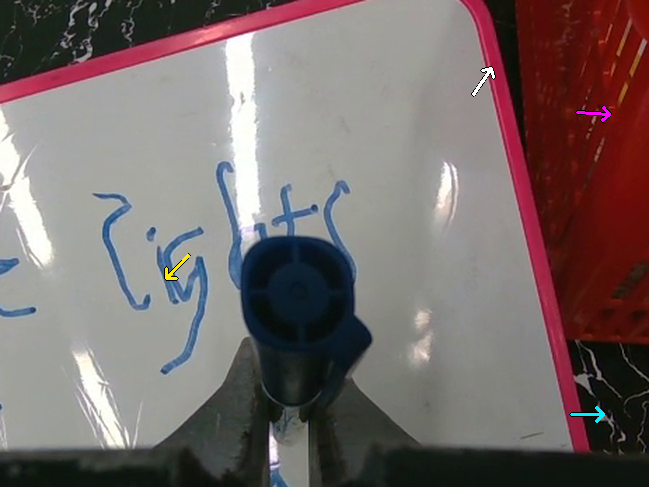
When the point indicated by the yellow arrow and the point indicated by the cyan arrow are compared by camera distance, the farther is the point indicated by the cyan arrow.
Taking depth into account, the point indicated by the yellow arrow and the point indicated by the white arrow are fourteen centimetres apart.
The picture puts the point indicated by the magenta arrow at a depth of eighteen centimetres.
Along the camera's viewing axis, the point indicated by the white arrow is twenty-one centimetres out.
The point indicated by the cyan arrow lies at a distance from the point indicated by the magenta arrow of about eighteen centimetres.
